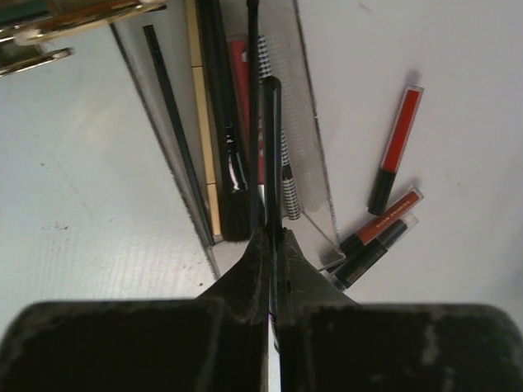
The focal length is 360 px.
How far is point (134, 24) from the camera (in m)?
0.193
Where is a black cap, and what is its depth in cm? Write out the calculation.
Location: (385, 177)
Edges: (374, 213), (387, 171)
Size in the image = sqrt((387 - 374)**2 + (213 - 171)**2) = 44 px
Physical size ~ 3.6 cm
Depth = focal length * physical size / size in the image = 360 * 3.6 / 44 = 29.5 cm
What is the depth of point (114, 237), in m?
0.236
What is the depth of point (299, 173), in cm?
26.5
